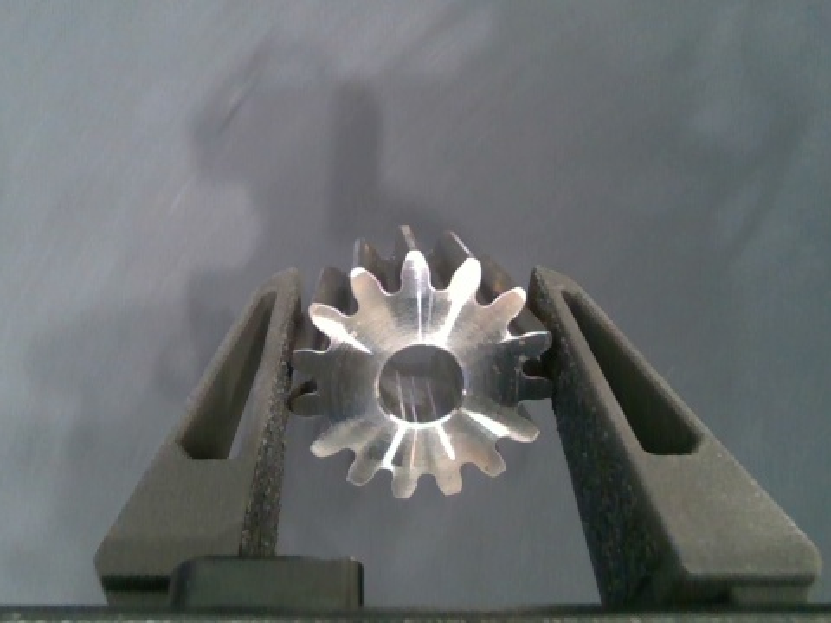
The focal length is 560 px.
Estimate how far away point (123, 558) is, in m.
0.064
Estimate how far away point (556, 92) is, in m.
0.191
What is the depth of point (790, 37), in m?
0.191
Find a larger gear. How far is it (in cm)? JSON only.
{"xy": [425, 362], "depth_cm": 10.3}
